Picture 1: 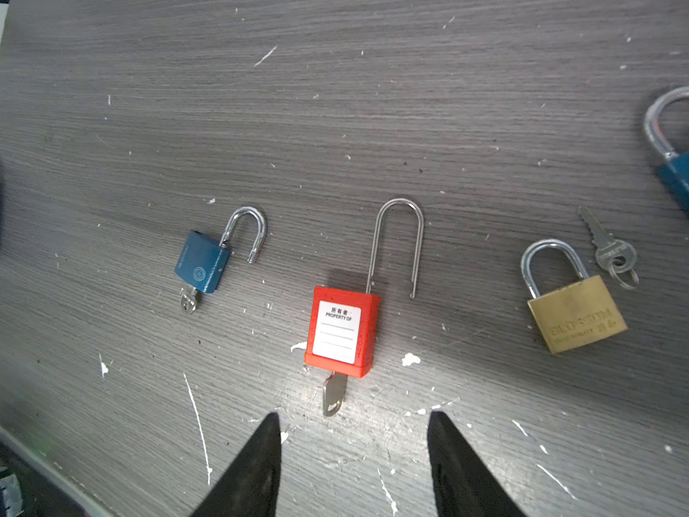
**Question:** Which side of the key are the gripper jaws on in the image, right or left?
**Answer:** Left

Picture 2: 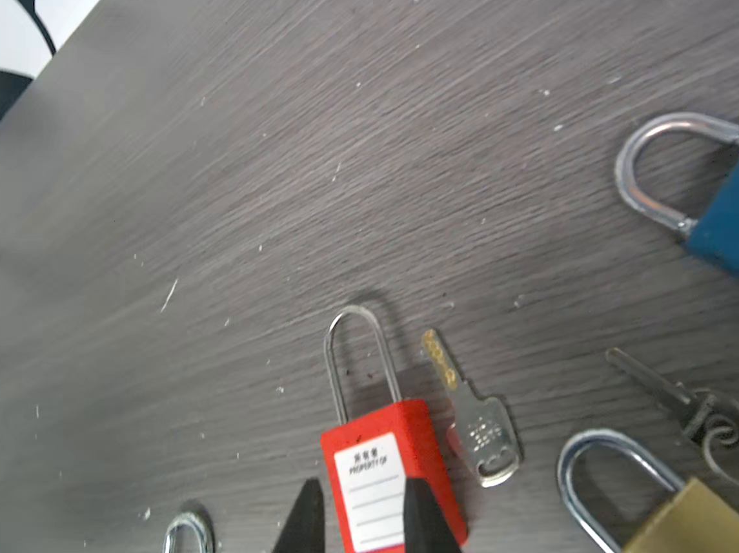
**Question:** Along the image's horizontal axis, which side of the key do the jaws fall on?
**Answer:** Left

